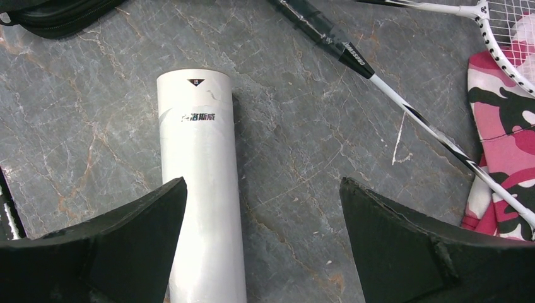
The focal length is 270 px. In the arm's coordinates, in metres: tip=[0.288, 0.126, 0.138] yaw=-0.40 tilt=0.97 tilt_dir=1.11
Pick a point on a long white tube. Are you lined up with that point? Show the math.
Long white tube: pixel (207, 279)
Spot straight below the gripper: (254, 178)
Offset right in the image ~ -0.040 m
Offset up in the image ~ -0.079 m
Image right, in the arm's axes = (cos(yaw), sin(yaw)) = (cos(-0.40), sin(-0.40)) = (0.921, -0.389)
Image up, in the arm's axes = (-sin(yaw), cos(yaw)) = (0.389, 0.921)
Move = offset right * image right + offset up * image up = -0.040 * (0.921, -0.389) + (-0.079) * (0.389, 0.921) = (-0.068, -0.057) m
Target = tip + move = (0.288, 0.126) + (-0.068, -0.057) = (0.220, 0.069) m
Length of the move = sqrt((-0.068)**2 + (-0.057)**2) = 0.089 m
Lined up (within 0.02 m)? 0.089 >= 0.02, so no
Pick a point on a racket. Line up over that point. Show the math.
Racket: pixel (309, 19)
Spot straight below the gripper: (254, 178)
Offset right in the image ~ 0.048 m
Offset up in the image ~ 0.142 m
Image right, in the arm's axes = (cos(yaw), sin(yaw)) = (cos(-0.40), sin(-0.40)) = (0.921, -0.389)
Image up, in the arm's axes = (-sin(yaw), cos(yaw)) = (0.389, 0.921)
Move = offset right * image right + offset up * image up = 0.048 * (0.921, -0.389) + 0.142 * (0.389, 0.921) = (0.099, 0.112) m
Target = tip + move = (0.288, 0.126) + (0.099, 0.112) = (0.387, 0.238) m
Length of the move = sqrt(0.099**2 + 0.112**2) = 0.149 m
Lined up before moving (within 0.02 m)? 0.149 >= 0.02, so no
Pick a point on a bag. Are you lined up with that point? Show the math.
Bag: pixel (54, 19)
Spot straight below the gripper: (254, 178)
Offset right in the image ~ -0.193 m
Offset up in the image ~ 0.154 m
Image right, in the arm's axes = (cos(yaw), sin(yaw)) = (cos(-0.40), sin(-0.40)) = (0.921, -0.389)
Image up, in the arm's axes = (-sin(yaw), cos(yaw)) = (0.389, 0.921)
Move = offset right * image right + offset up * image up = -0.193 * (0.921, -0.389) + 0.154 * (0.389, 0.921) = (-0.118, 0.217) m
Target = tip + move = (0.288, 0.126) + (-0.118, 0.217) = (0.170, 0.343) m
Length of the move = sqrt((-0.118)**2 + 0.217**2) = 0.247 m
Lined up (within 0.02 m)? 0.247 >= 0.02, so no
